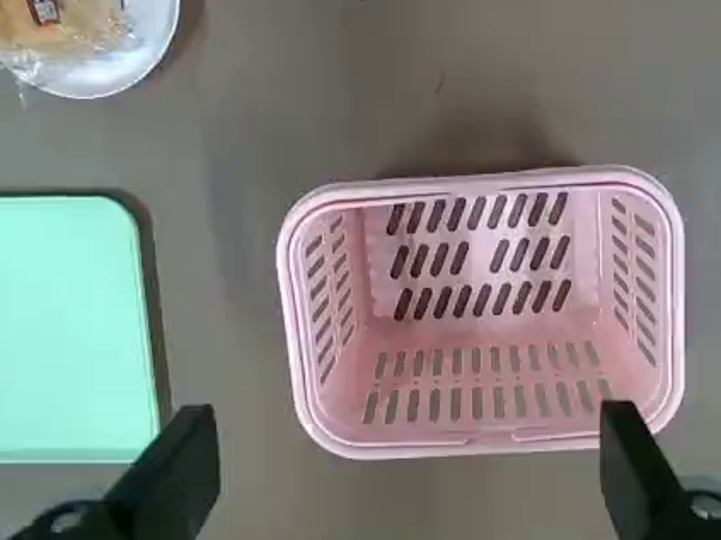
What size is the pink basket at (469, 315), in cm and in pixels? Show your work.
True span ≈ 27.2 cm
Edge pixels: (287, 328), (682, 301)
Span in the image = √((682 - 287)² + (328 - 301)²) = 396 px
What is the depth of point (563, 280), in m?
0.603
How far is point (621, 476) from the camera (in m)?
0.119
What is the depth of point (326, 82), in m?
0.578
